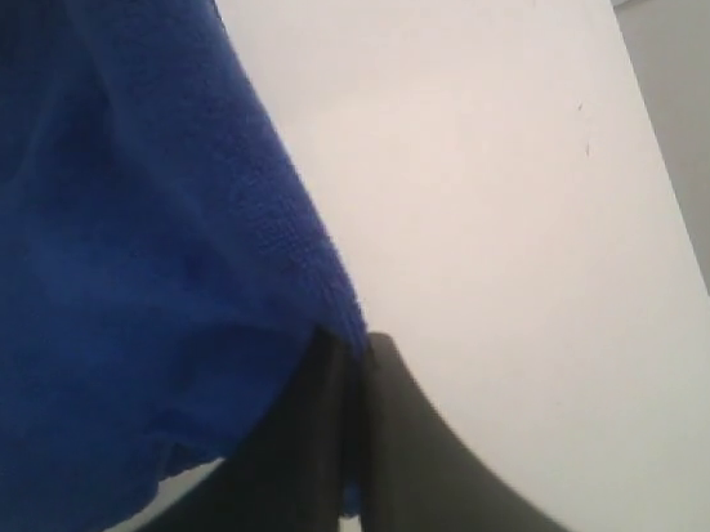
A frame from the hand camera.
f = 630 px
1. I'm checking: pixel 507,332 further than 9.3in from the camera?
yes
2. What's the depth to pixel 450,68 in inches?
12.3in
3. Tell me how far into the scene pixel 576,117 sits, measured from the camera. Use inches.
14.2in
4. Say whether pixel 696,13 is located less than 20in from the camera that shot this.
no
